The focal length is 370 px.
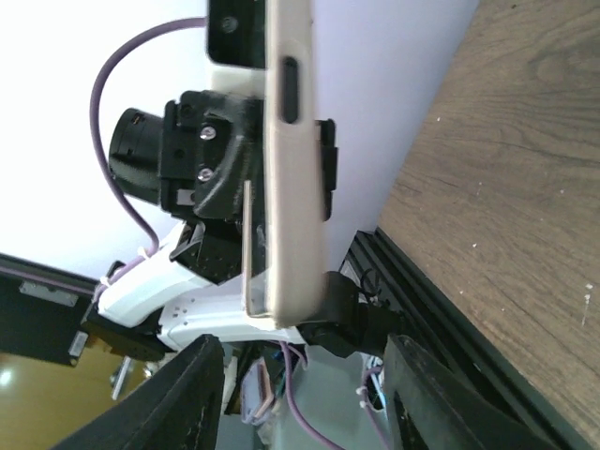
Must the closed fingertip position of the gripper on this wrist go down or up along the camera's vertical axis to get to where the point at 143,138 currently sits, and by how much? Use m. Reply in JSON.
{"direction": "up", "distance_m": 0.097}

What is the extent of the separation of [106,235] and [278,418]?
543mm

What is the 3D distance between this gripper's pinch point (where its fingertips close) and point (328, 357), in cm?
63.7

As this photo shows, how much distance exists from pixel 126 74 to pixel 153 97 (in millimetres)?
55

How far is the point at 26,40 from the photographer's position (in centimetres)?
58.9

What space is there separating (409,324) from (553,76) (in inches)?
12.65

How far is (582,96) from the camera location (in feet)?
1.11

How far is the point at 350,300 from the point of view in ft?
1.44

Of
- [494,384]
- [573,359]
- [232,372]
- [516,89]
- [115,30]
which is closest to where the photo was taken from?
[573,359]

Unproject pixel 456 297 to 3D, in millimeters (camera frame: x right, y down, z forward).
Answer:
(179, 82, 413)

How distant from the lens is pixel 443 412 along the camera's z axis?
0.193ft

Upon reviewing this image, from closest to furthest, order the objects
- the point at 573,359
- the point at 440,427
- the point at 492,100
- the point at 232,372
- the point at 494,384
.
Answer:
the point at 440,427 < the point at 573,359 < the point at 494,384 < the point at 492,100 < the point at 232,372

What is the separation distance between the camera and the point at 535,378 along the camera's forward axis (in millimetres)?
293

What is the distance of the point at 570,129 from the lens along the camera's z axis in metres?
0.34

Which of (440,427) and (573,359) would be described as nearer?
(440,427)

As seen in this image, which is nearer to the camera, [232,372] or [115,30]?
[115,30]

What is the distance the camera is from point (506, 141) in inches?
16.38

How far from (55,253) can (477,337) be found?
760mm

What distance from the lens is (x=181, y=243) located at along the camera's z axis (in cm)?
34.8

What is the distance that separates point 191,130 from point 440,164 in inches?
17.23

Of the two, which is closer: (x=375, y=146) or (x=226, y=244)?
(x=226, y=244)

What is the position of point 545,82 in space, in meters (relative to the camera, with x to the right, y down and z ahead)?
(0.265, -0.152, 0.388)

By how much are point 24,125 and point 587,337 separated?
82.4cm

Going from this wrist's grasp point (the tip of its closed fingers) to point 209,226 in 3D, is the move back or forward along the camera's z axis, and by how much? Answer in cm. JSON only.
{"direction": "forward", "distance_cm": 21.3}

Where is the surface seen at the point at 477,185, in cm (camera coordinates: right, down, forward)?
(21.8, -4.8, 44.1)

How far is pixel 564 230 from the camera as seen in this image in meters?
0.31

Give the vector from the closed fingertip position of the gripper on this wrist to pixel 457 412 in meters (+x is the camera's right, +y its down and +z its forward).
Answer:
(0.024, -0.005, -0.038)
